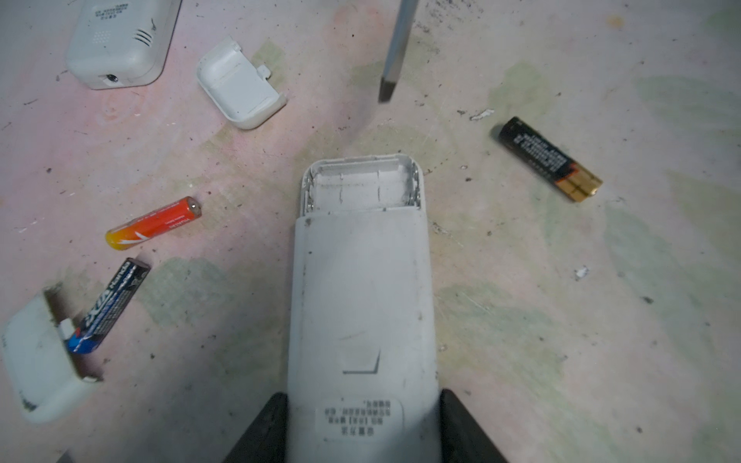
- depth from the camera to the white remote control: 9.4 cm
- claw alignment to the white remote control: right: 0.1 cm; up: 3.1 cm
